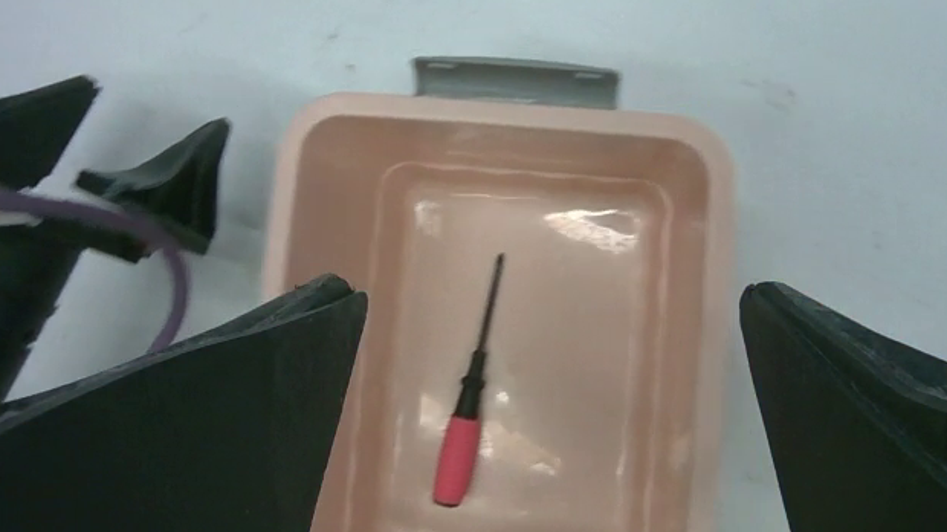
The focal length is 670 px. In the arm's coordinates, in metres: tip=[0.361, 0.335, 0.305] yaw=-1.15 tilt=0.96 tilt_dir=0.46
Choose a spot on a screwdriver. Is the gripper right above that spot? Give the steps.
Screwdriver: pixel (455, 463)
Where the gripper would land: (578, 272)
Error right in the image ≈ -0.077 m
Error up in the image ≈ -0.121 m
Image right, in the arm's axes = (cos(yaw), sin(yaw)) = (cos(-1.15), sin(-1.15)) = (0.408, -0.913)
Image up, in the arm's axes = (-sin(yaw), cos(yaw)) = (0.913, 0.408)
Move = error right × image right + error up × image up = -0.077 × (0.408, -0.913) + (-0.121) × (0.913, 0.408) = (-0.142, 0.021) m
Goal = tip + move = (0.361, 0.335) + (-0.142, 0.021) = (0.219, 0.356) m
Distance to move = √((-0.142)² + 0.021²) = 0.144 m
Lined up (within 0.02 m)? 0.144 ≥ 0.02, so no
